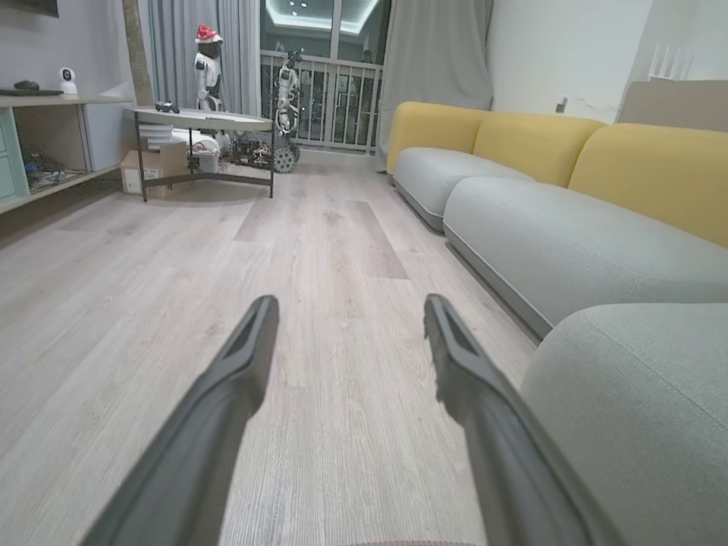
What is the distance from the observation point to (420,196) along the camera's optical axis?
2134 mm

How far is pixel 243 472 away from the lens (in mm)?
642

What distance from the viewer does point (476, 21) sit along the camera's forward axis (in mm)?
3161

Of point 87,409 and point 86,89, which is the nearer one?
point 87,409

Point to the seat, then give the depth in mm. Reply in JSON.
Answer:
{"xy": [696, 410], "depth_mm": 413}

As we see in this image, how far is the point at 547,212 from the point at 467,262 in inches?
20.07

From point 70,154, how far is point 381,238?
4.933 feet

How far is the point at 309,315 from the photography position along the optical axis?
1131 millimetres

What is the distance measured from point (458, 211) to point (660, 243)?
793 millimetres

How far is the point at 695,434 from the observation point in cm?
40.1

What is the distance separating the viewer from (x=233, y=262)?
4.588ft

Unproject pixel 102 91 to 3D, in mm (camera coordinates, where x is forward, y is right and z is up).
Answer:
(2208, -1628, 1132)

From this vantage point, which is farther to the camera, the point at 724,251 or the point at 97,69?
the point at 97,69

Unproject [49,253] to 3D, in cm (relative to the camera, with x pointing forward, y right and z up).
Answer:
(130.5, -114.4, 7.0)

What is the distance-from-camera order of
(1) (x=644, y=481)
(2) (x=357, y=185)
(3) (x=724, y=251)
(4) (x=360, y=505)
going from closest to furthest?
(1) (x=644, y=481) → (4) (x=360, y=505) → (3) (x=724, y=251) → (2) (x=357, y=185)

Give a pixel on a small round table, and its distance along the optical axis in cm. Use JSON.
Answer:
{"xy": [204, 120], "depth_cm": 187.2}

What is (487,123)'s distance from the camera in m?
2.653

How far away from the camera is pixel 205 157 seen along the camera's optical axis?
256.6 cm

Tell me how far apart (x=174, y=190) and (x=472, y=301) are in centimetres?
182.0
